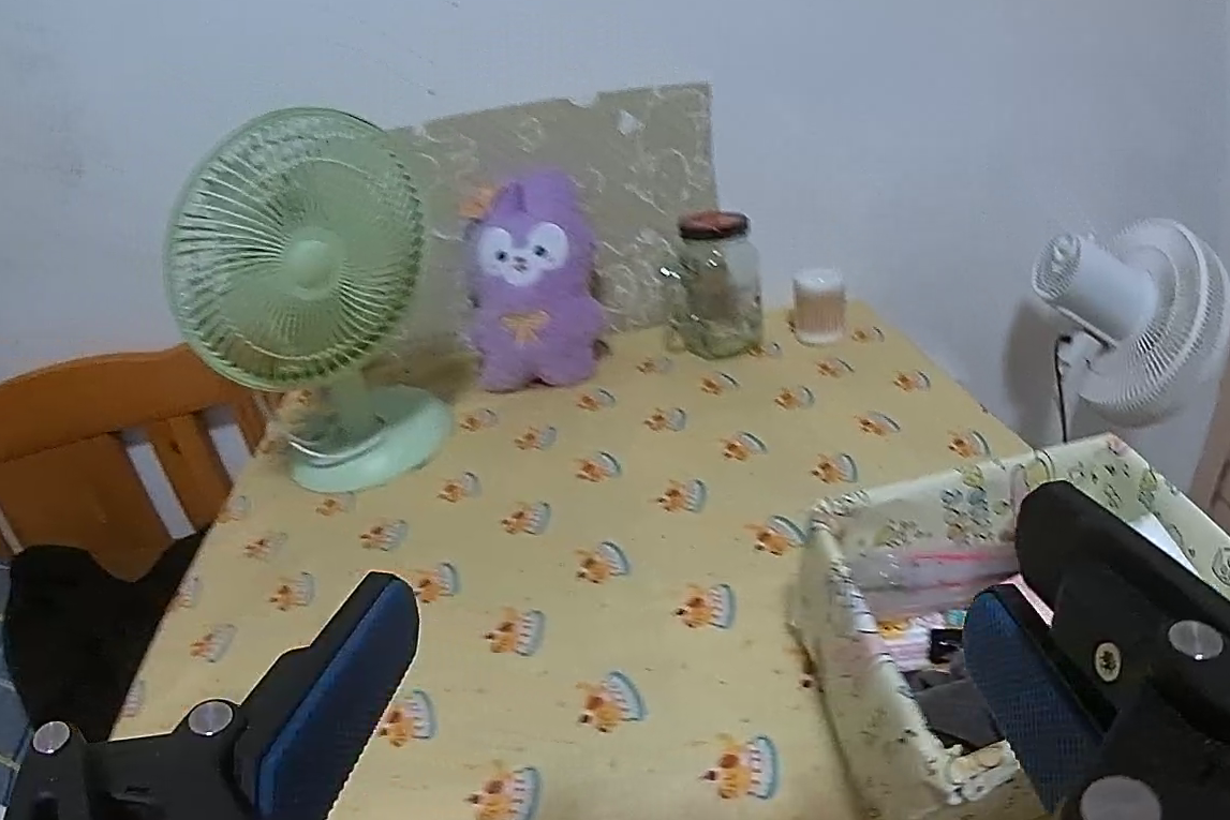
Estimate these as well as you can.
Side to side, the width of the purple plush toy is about 4.9 inches.
